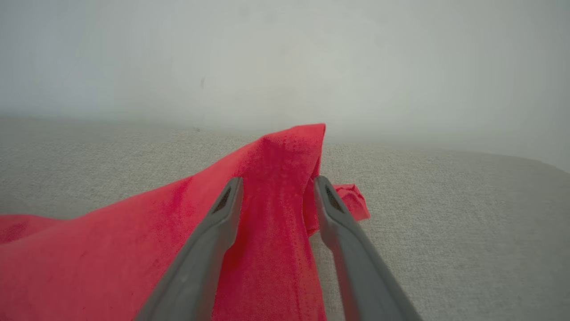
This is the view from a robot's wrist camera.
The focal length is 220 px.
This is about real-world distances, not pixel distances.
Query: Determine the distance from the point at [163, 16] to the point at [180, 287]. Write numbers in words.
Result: three hundred five millimetres
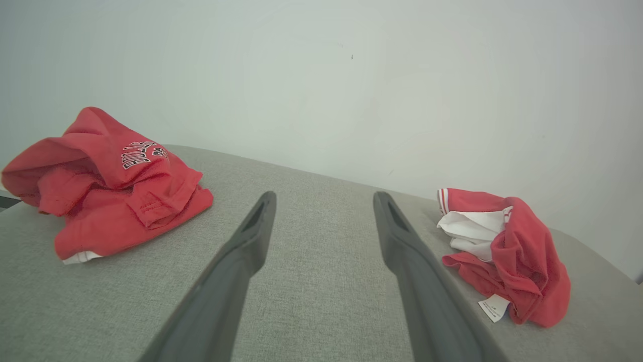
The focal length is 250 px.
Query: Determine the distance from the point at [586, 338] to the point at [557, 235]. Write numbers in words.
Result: three hundred seventy-four millimetres
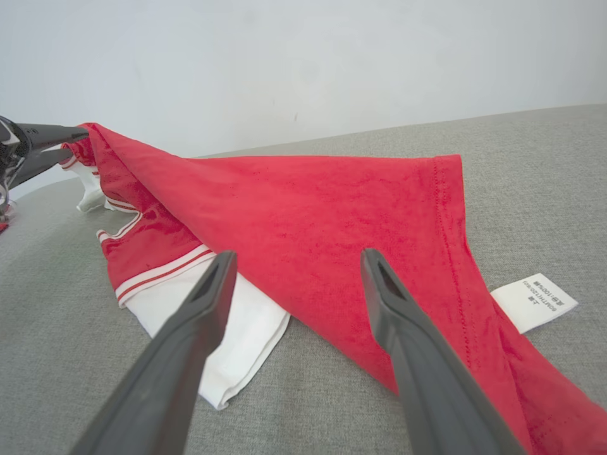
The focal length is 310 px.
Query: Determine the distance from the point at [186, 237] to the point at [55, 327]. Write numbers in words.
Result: one hundred twenty-two millimetres
